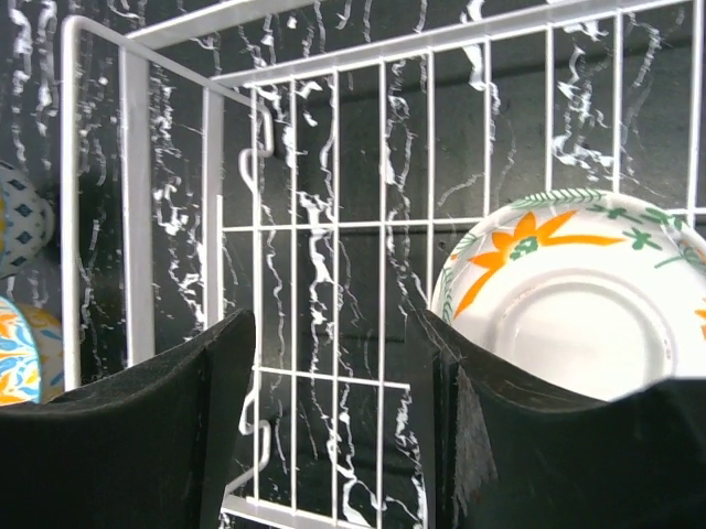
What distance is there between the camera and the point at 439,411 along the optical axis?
0.099m

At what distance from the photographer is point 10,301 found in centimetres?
34.8

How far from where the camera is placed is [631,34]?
21.3 cm

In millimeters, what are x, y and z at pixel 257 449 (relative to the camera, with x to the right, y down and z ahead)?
(-70, 131, 314)

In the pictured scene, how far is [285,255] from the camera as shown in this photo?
301 mm

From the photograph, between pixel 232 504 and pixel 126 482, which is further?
pixel 232 504

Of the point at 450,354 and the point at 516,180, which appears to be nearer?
the point at 450,354

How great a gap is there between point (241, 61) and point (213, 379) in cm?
27.7

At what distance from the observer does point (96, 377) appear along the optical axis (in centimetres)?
38.8

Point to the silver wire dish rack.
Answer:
(331, 226)

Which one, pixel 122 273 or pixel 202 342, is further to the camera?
pixel 122 273

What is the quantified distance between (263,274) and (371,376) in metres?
0.104

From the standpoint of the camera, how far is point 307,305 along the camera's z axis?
29.6cm

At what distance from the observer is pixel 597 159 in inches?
8.74

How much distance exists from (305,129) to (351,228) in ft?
0.247

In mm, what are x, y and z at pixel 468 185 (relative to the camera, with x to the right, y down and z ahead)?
(66, -48, 249)

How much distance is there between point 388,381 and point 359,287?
6.3 centimetres

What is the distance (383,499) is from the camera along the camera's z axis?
280 mm

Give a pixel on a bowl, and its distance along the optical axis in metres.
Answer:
[574,320], 0.215 metres
